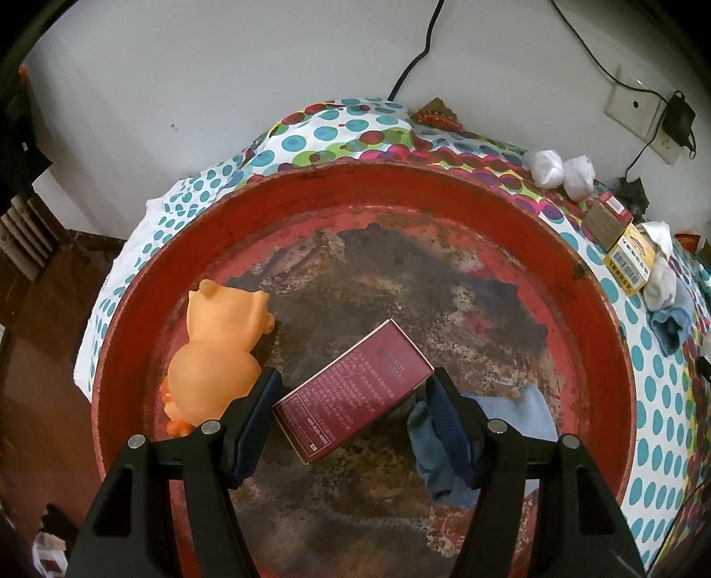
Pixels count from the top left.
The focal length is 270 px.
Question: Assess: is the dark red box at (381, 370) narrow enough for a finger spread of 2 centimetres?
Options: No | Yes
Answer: No

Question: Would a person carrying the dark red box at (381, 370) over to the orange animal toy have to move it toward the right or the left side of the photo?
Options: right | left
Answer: left

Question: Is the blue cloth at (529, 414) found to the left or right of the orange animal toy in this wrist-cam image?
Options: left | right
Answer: right

